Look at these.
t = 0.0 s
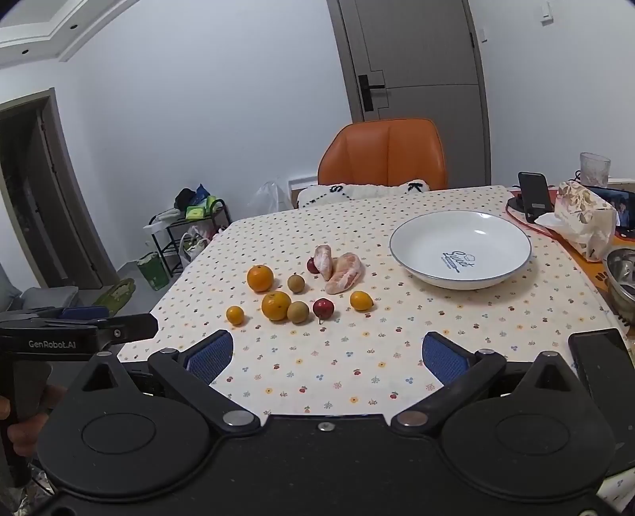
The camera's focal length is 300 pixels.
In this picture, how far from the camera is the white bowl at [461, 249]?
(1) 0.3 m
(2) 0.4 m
(2) 0.4 m
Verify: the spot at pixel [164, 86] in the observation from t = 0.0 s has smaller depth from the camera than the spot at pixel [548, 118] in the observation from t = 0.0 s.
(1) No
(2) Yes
(1) No
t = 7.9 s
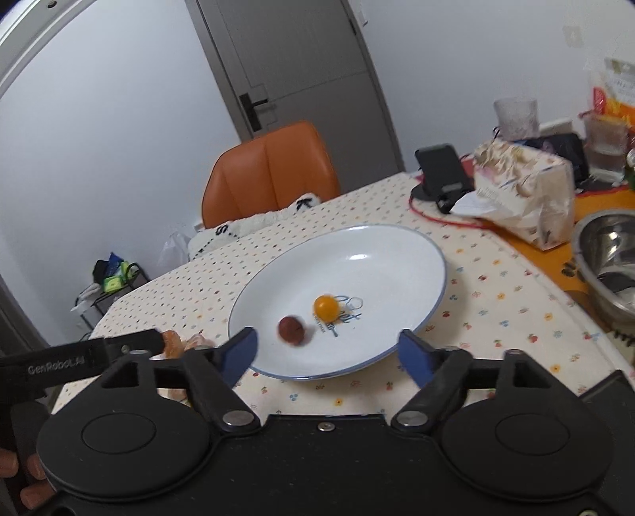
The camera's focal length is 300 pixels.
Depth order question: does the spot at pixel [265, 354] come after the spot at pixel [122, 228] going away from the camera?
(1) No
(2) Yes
(1) No
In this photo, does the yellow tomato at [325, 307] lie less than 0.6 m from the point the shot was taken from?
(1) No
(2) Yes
(2) Yes
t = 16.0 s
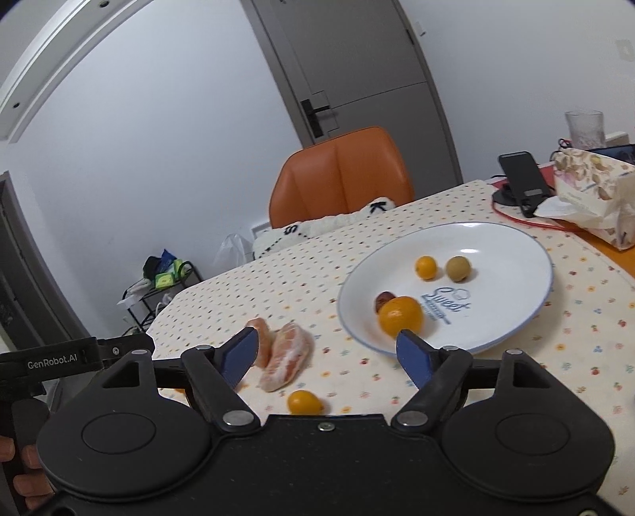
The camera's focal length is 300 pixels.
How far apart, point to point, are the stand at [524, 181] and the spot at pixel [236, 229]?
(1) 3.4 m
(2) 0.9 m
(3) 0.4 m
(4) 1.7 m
(4) 1.7 m
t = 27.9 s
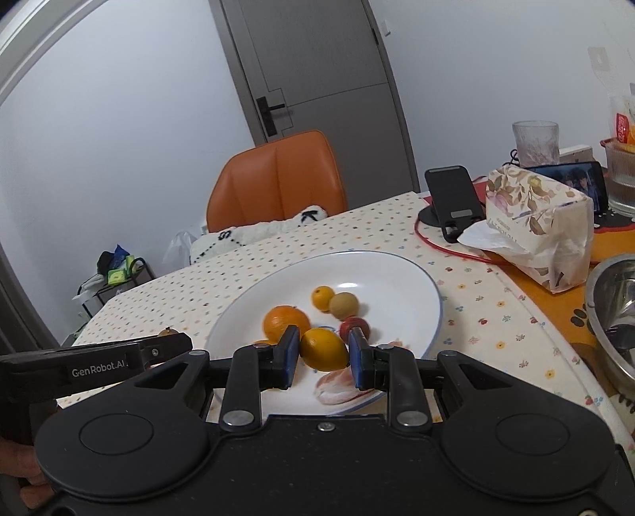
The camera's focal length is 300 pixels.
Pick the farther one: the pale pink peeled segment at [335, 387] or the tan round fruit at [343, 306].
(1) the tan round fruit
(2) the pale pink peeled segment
(1) the tan round fruit
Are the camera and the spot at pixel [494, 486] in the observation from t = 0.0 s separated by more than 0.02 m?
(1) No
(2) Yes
(2) Yes
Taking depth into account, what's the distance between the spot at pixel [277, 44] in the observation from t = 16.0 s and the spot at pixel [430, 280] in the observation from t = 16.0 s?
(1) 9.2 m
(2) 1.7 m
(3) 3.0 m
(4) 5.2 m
(2) 1.7 m
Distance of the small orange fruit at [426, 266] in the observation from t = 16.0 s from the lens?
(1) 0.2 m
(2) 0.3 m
(2) 0.3 m
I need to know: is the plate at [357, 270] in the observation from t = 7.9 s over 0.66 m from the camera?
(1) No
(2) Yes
(1) No
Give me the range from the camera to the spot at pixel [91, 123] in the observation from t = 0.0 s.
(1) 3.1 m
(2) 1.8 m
(2) 1.8 m
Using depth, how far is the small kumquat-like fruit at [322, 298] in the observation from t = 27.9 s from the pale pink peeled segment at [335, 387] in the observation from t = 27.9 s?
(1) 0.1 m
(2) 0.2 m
(1) 0.1 m
